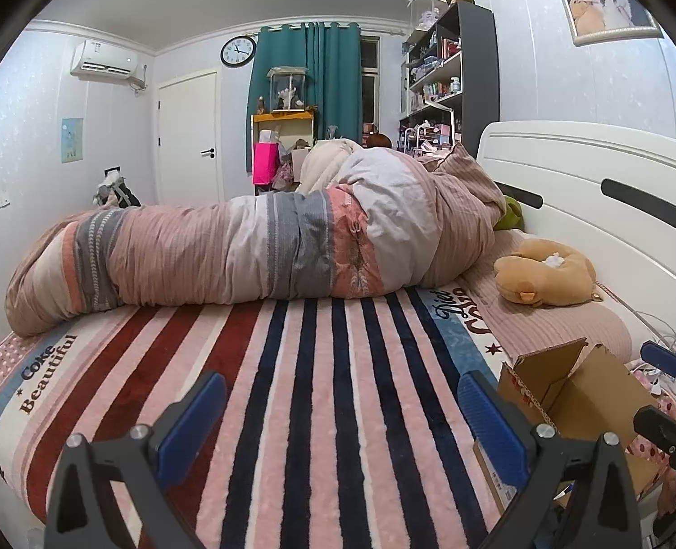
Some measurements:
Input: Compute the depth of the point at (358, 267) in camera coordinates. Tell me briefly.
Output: 26.1 inches.
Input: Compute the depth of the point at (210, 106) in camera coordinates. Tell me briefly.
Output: 98.0 inches.
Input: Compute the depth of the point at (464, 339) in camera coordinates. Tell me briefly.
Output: 21.3 inches.
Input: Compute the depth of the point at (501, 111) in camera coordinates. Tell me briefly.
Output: 47.2 inches.
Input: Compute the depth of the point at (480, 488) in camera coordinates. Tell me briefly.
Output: 9.4 inches.
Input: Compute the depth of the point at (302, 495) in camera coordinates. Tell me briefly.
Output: 9.9 inches.
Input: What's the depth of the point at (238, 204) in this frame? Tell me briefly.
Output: Somewhere near 25.4 inches.
